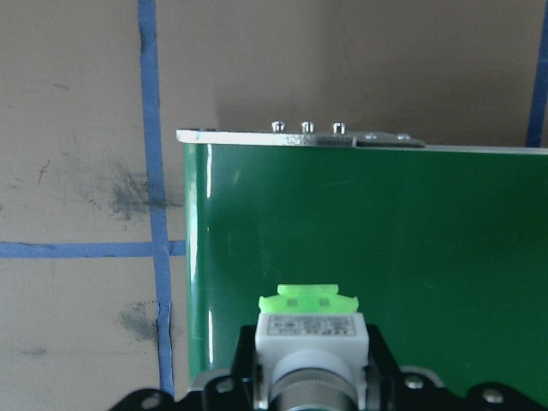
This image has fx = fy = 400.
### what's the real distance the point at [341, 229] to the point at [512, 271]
93 millimetres

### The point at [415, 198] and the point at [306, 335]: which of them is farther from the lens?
The point at [415, 198]

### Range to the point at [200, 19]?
233 millimetres

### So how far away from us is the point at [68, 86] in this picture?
239 millimetres

